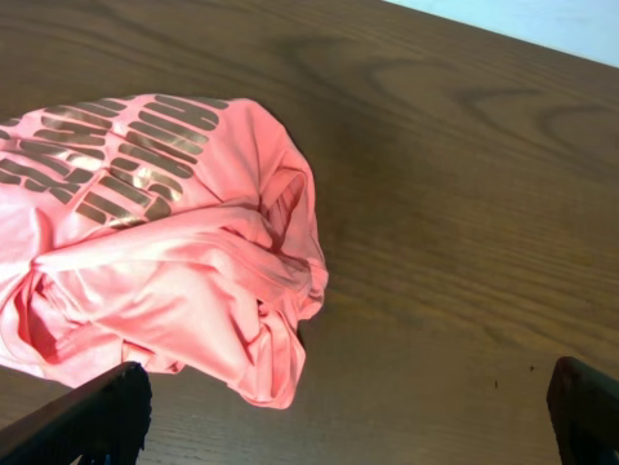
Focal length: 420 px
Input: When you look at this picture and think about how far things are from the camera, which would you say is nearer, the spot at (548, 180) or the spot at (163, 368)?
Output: the spot at (163, 368)
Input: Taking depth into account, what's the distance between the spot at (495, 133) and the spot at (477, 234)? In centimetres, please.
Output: 11.8 cm
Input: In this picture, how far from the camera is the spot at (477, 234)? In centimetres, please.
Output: 39.5 cm
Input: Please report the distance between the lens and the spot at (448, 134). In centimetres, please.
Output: 42.4 cm
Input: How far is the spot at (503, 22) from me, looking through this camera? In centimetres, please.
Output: 45.7 cm
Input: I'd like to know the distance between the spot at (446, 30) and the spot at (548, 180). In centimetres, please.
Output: 20.4 cm
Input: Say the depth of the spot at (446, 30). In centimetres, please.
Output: 46.5 cm
